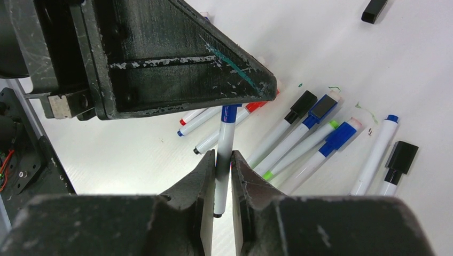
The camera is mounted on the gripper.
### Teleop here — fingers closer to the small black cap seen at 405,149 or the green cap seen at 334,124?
the green cap

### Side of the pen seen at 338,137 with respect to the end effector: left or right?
right

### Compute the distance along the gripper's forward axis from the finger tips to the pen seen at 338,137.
roughly 0.035 meters

